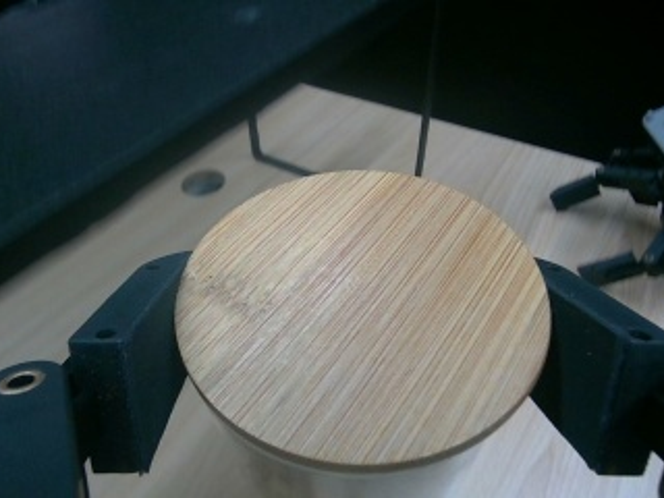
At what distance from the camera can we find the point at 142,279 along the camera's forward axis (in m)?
0.083

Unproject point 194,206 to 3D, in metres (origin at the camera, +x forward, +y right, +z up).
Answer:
(0.465, -0.145, 0.045)

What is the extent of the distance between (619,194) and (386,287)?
0.475 metres

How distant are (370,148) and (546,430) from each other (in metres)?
0.344

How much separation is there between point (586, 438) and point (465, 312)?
0.029m

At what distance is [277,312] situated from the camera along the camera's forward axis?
81 millimetres

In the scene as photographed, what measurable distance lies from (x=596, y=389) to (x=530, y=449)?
0.832ft

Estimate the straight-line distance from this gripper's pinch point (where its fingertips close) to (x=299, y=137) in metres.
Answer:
0.460

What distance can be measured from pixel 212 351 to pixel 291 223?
3.2 cm

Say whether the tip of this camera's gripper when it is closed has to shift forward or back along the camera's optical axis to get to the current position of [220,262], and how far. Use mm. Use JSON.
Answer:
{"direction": "back", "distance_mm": 25}

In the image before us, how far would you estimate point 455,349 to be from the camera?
0.251 feet

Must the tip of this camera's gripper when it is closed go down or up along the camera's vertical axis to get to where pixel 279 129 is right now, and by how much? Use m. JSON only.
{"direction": "up", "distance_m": 0.157}

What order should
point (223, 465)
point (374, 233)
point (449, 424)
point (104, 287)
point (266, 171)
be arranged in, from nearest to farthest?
point (449, 424), point (374, 233), point (223, 465), point (104, 287), point (266, 171)

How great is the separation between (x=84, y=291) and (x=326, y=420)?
387 mm

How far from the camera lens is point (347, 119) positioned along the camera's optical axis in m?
0.576

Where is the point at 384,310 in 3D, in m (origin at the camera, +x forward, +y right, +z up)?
(0.081, 0.009, -0.011)

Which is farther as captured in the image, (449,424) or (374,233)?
(374,233)

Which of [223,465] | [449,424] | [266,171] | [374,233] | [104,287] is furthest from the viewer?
[266,171]

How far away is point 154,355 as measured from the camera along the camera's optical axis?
0.074 meters

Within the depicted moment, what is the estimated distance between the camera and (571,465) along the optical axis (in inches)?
11.22

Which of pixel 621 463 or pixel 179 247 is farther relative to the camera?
pixel 179 247

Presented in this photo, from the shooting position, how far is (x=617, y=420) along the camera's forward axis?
74mm

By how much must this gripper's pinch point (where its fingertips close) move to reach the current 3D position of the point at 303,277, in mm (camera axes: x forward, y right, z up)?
(-28, -9, 2)

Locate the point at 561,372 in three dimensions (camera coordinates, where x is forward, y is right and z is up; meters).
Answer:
(0.084, 0.042, -0.023)

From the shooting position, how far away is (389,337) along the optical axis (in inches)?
3.06

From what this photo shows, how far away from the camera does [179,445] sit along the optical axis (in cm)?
29.3

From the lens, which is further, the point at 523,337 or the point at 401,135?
the point at 401,135
